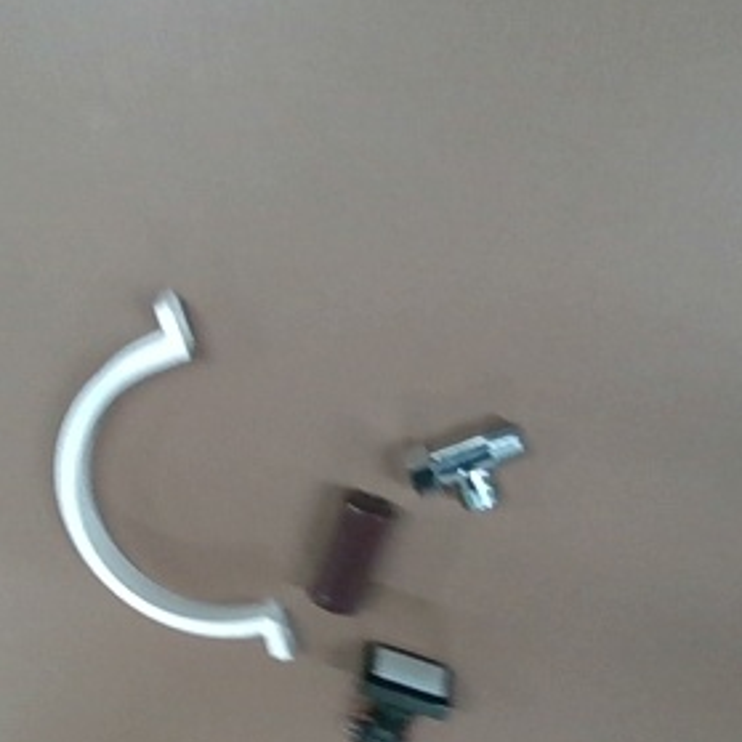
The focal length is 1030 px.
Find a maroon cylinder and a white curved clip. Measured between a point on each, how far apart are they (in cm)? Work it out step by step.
Maroon cylinder: pixel (365, 514), depth ≈ 52.7 cm
White curved clip: pixel (168, 347), depth ≈ 50.5 cm
Difference in the image plane ≈ 12.7 cm
Depth difference = 52.7 - 50.5 = 2.2 cm
Distance = √(difference in the image plane² + depth difference²) = √(12.7² + 2.2²) = 12.9 cm
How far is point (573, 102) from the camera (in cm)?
47.6
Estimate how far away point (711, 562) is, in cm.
55.3
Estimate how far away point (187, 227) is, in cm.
50.4
